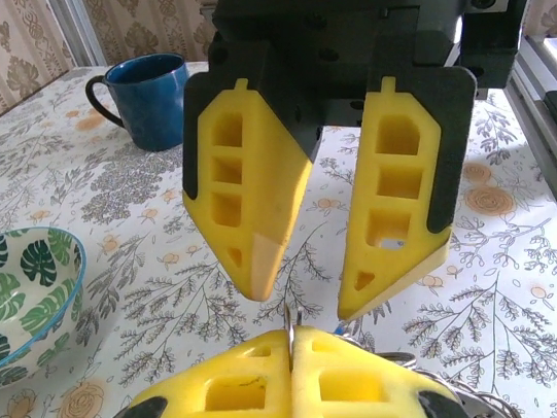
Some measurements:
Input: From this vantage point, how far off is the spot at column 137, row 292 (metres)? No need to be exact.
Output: 0.31 metres
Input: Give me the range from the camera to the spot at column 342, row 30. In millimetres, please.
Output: 110 millimetres
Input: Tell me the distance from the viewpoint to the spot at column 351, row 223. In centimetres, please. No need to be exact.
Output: 11 centimetres
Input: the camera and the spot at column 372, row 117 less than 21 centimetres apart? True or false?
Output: true
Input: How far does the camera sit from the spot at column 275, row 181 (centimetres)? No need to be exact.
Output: 13 centimetres
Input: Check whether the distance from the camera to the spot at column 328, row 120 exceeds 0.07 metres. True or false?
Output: true
